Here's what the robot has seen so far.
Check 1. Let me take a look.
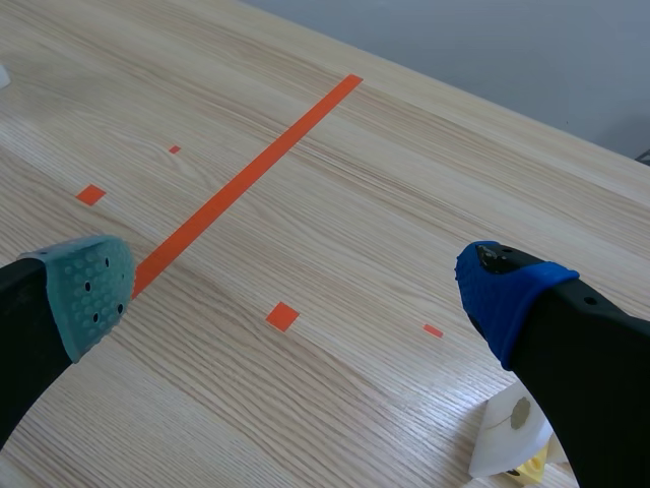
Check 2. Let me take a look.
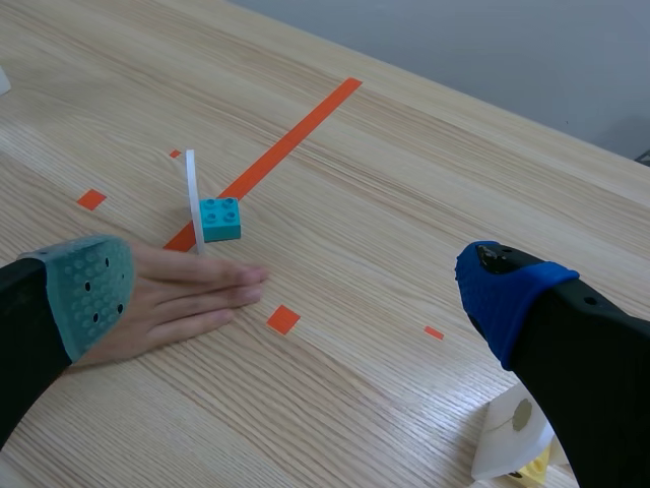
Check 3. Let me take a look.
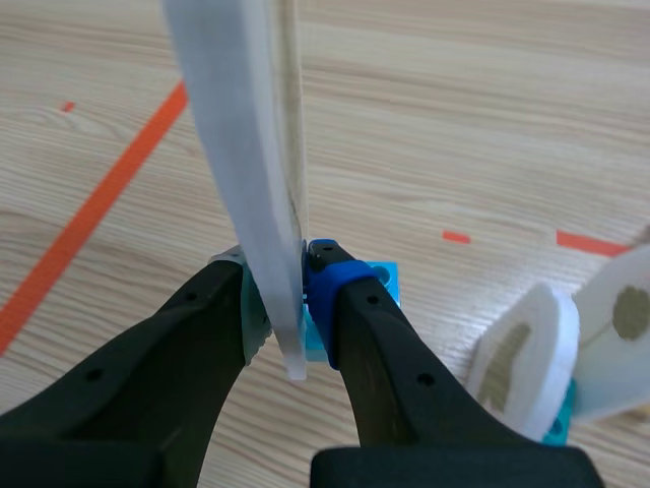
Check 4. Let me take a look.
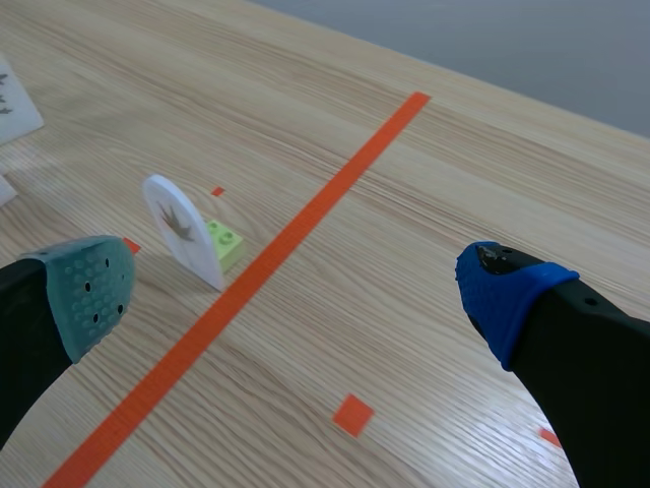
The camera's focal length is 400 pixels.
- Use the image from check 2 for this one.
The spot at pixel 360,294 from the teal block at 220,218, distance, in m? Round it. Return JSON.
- {"result_m": 0.14}
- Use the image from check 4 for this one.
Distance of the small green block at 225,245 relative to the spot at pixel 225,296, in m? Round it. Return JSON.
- {"result_m": 0.04}
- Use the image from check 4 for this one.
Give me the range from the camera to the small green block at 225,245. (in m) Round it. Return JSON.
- {"result_m": 0.31}
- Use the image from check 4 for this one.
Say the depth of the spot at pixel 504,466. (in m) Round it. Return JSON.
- {"result_m": 0.23}
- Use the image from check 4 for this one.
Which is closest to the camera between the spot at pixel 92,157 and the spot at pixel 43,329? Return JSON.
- {"result": "spot at pixel 43,329"}
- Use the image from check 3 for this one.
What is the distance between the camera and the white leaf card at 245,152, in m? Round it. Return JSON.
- {"result_m": 0.06}
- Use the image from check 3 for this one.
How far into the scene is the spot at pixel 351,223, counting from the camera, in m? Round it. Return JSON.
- {"result_m": 0.23}
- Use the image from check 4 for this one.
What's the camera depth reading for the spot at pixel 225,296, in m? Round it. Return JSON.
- {"result_m": 0.29}
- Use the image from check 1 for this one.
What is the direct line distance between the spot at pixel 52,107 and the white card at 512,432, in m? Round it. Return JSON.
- {"result_m": 0.52}
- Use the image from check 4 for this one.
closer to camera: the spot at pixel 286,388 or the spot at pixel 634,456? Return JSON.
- {"result": "spot at pixel 634,456"}
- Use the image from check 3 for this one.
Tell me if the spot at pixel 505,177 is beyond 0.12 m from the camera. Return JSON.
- {"result": true}
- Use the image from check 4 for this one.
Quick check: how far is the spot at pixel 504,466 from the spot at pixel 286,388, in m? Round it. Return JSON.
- {"result_m": 0.14}
